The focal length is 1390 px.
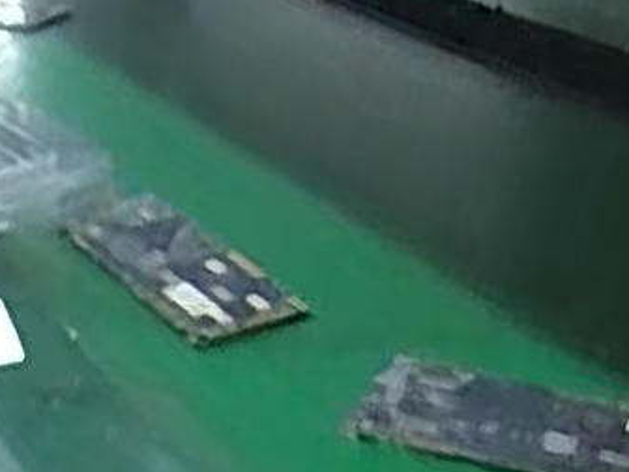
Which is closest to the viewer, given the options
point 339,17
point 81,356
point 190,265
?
point 81,356

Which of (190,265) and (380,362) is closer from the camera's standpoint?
(380,362)

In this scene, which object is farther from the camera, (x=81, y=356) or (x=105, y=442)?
(x=81, y=356)

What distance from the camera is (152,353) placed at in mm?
436

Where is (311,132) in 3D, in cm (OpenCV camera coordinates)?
(-0.2, -6.3, 85.5)

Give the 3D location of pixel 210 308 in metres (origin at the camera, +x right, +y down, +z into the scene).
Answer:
(-0.035, 0.024, 0.467)

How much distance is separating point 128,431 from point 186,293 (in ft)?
0.305

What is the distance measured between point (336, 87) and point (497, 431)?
452mm

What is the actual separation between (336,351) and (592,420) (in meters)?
0.088

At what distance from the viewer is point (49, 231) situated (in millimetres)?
524

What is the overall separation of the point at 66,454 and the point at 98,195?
0.173m

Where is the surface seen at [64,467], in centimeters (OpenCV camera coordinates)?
(-6.8, 6.3, 37.5)

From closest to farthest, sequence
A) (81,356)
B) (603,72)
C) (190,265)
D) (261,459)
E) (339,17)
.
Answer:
1. (261,459)
2. (81,356)
3. (190,265)
4. (603,72)
5. (339,17)

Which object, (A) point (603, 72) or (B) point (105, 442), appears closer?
(B) point (105, 442)

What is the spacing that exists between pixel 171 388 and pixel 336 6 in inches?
17.22

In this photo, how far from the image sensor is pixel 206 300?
47.1cm

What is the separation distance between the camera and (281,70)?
834 mm

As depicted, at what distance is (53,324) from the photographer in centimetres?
44.1

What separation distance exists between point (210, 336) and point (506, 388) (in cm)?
9.7

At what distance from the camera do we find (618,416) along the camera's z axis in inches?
15.67

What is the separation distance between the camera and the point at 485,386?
0.421 metres

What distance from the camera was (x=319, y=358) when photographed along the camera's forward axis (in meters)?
0.439

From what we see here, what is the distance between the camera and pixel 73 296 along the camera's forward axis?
0.478 m
